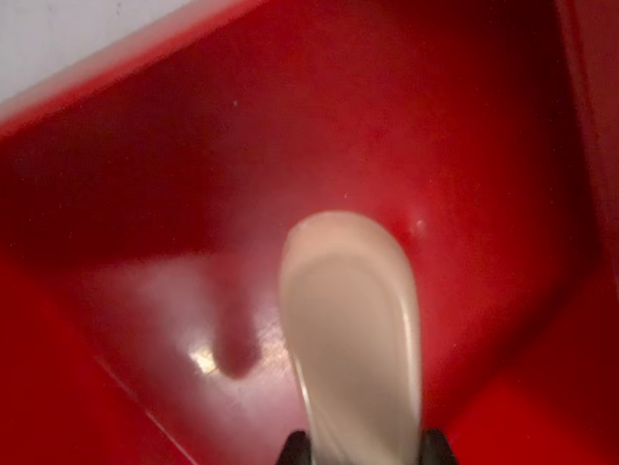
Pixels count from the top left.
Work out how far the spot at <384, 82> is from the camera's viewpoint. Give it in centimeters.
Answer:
Maybe 13.8 cm.
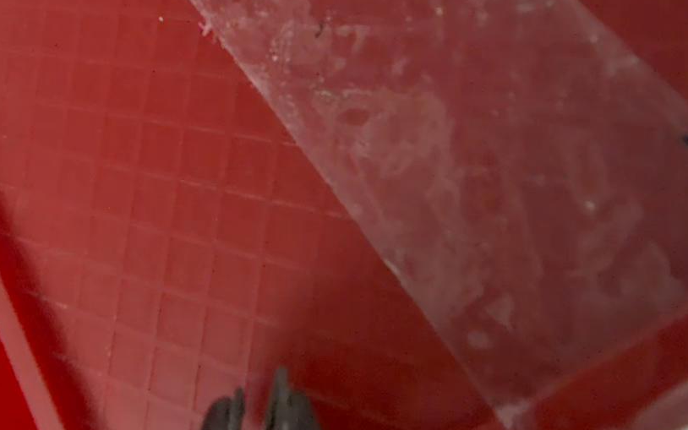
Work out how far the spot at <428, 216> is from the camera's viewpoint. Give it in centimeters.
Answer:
Maybe 9.9 cm.
